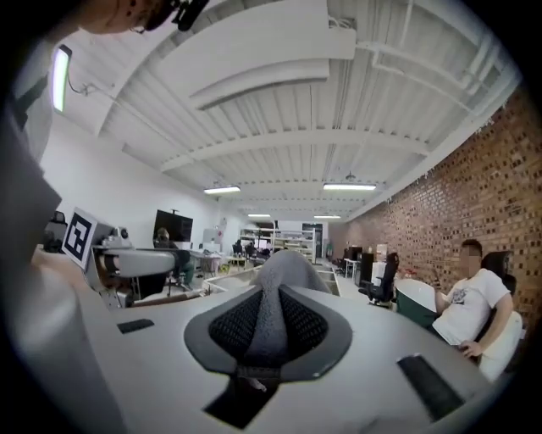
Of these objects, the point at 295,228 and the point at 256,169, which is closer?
the point at 256,169

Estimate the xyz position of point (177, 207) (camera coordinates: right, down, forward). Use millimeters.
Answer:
(-2895, -324, 3358)

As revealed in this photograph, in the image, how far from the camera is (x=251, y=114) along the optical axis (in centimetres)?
153.8

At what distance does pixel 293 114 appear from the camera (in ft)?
4.95

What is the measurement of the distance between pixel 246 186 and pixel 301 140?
2572mm

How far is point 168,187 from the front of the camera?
9.935 feet

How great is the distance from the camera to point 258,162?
278.5 cm

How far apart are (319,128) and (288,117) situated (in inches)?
20.84

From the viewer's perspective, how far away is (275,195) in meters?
4.73

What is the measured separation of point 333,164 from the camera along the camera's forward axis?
2.58 m

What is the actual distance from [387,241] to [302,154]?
3.16 metres

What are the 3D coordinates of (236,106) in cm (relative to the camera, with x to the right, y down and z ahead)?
(-49.5, -154.0, 139.8)

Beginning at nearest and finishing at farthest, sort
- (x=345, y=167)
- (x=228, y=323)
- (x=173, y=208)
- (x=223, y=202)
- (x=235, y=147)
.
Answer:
1. (x=228, y=323)
2. (x=235, y=147)
3. (x=345, y=167)
4. (x=173, y=208)
5. (x=223, y=202)

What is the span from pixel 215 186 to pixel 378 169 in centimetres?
461.1

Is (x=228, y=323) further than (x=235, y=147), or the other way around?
(x=235, y=147)

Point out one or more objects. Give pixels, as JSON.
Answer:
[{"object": "cloth", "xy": [283, 269]}]

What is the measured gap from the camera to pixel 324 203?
16.009 ft

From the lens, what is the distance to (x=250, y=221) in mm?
5780
